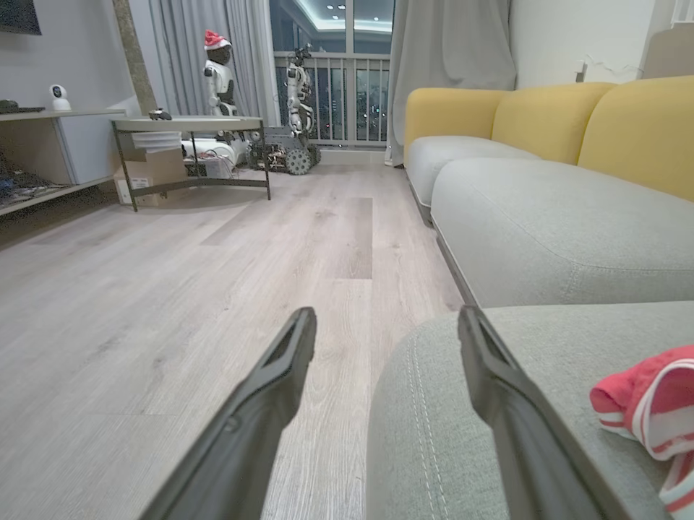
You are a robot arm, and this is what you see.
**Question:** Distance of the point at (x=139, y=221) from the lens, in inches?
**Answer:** 74.0 in

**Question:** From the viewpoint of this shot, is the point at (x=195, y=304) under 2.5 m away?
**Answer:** Yes

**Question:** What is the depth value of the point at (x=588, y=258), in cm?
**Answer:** 52.0 cm

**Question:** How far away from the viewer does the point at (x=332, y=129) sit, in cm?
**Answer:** 362.2 cm

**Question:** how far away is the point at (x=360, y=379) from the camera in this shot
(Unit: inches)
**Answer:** 30.9 in

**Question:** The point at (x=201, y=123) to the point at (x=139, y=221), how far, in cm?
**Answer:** 57.1 cm

